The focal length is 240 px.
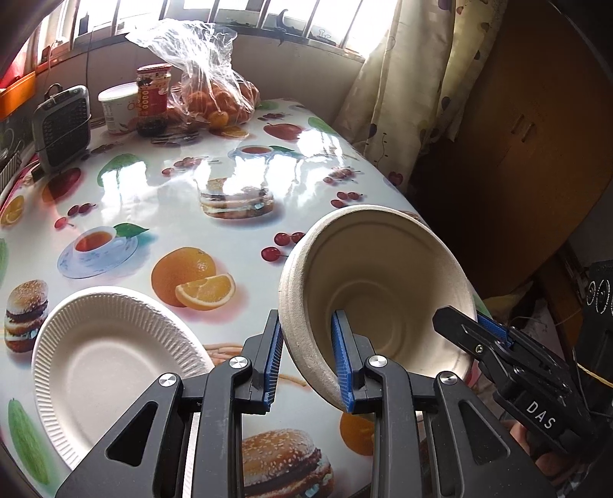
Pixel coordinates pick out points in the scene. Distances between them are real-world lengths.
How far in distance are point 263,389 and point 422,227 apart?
0.139 meters

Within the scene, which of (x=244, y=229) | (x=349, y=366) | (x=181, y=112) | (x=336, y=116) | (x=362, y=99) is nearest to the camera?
(x=349, y=366)

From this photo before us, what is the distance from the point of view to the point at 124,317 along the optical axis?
0.424 ft

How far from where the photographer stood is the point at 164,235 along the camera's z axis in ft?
0.706

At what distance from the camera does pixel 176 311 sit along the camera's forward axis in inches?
6.90

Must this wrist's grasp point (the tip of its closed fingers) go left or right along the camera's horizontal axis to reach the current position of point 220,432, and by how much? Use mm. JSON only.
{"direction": "left", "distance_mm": 21}

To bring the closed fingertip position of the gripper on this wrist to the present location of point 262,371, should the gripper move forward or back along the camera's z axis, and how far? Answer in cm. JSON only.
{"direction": "back", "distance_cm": 5.7}

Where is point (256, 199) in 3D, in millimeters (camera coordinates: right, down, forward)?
(-61, -74, 287)

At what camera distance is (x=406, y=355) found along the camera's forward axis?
150mm

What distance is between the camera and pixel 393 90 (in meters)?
0.457

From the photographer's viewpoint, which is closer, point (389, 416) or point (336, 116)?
point (389, 416)

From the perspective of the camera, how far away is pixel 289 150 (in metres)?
0.390

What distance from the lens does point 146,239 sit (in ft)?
0.673

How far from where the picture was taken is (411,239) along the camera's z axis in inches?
5.98

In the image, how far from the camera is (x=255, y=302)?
0.670 feet

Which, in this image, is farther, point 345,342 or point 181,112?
point 181,112

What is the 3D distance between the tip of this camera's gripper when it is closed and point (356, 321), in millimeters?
47

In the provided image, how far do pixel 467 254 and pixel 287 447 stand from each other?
989 mm

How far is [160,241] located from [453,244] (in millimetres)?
1028

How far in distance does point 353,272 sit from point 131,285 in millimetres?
193

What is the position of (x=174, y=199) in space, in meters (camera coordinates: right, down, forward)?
(-0.157, -0.070, 0.247)

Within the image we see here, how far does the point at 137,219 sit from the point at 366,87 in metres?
0.730

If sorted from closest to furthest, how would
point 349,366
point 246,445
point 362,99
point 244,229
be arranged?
point 349,366
point 246,445
point 244,229
point 362,99

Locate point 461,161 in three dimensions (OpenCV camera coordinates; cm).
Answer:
(64.9, -39.8, 76.5)

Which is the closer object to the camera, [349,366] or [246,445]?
[349,366]

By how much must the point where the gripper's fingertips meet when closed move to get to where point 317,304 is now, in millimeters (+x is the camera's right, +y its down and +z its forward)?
(8, -7, 9)

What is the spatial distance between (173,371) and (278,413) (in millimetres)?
84
